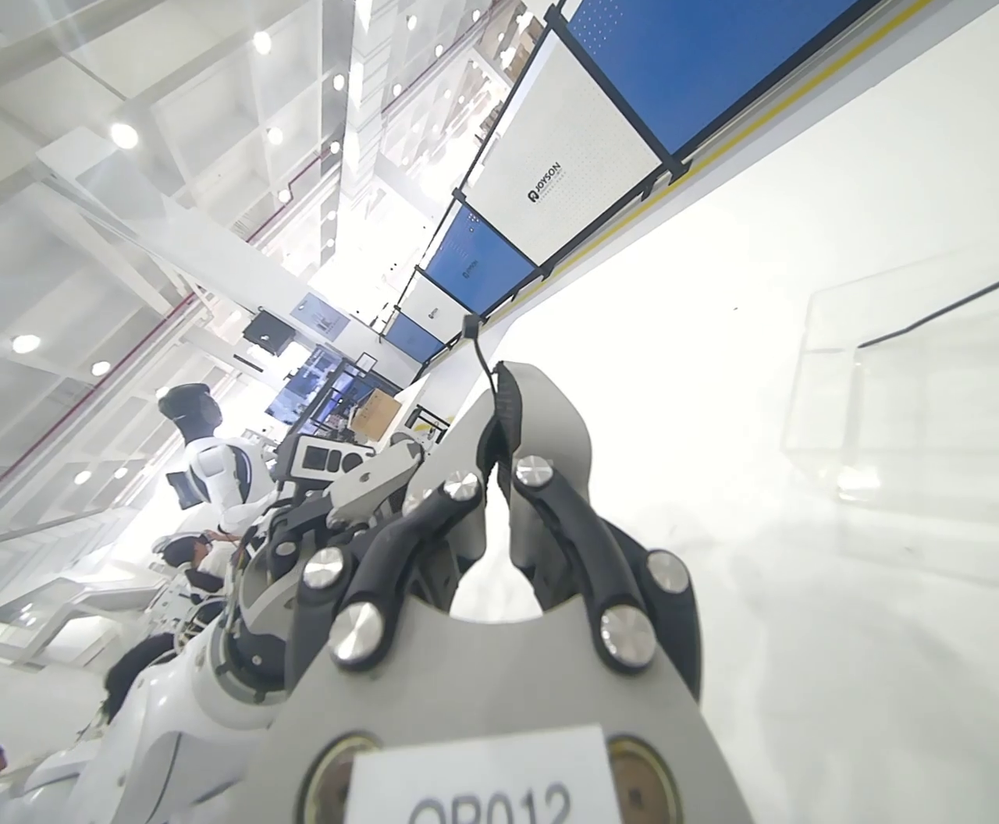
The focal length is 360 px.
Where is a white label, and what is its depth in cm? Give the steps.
Position in the image: (552, 776)
Edge pixels: (351, 774), (610, 774)
Size in the image = 610 - 351 = 259 px
True size ≈ 3.3 cm
Distance from the camera = focal length · true size / size in the image = 360 · 3.3 / 259 = 4.6 cm
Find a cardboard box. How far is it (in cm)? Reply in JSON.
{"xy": [372, 419], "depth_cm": 170.5}
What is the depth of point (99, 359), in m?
4.025
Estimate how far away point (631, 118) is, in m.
1.977
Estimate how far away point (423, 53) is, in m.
4.867
